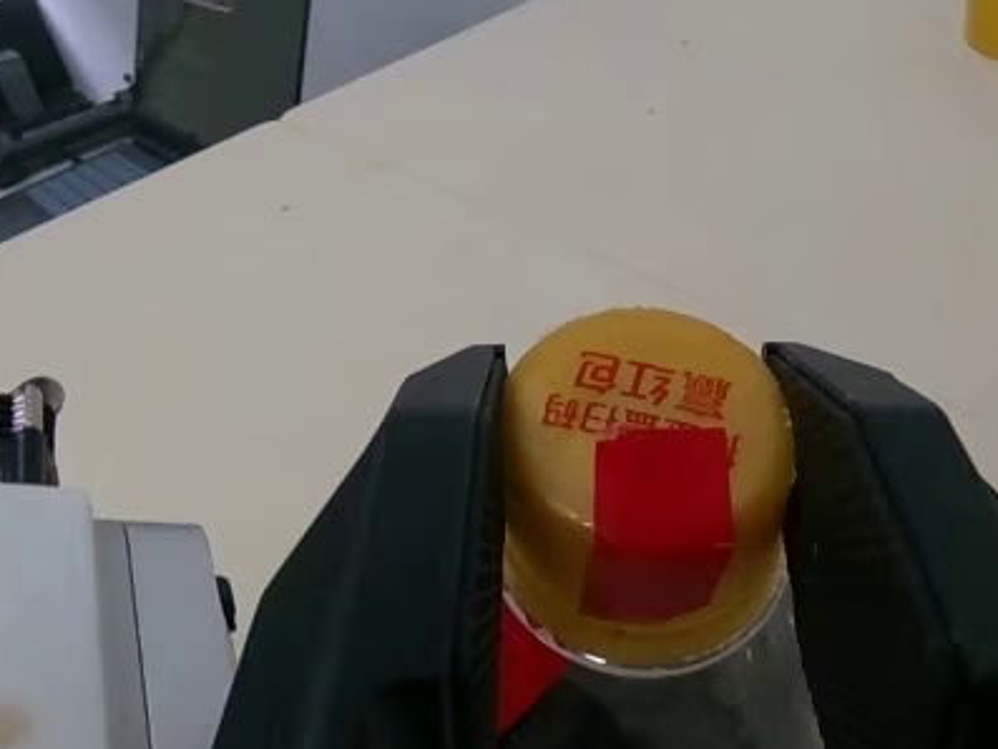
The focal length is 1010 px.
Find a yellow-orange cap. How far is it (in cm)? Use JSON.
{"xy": [642, 519], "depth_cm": 8.0}
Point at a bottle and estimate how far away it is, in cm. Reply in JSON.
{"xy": [604, 446], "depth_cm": 8.4}
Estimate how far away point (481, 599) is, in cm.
6.7
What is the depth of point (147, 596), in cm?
11.6
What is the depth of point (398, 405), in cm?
8.1
